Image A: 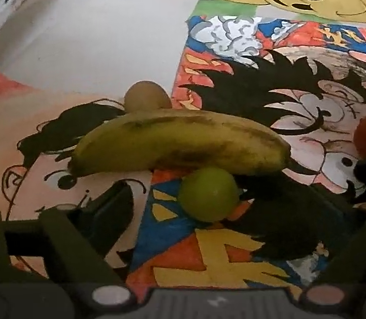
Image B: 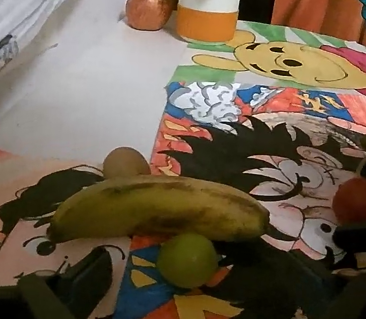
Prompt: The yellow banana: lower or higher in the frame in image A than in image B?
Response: higher

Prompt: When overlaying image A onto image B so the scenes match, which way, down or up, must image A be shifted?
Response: down

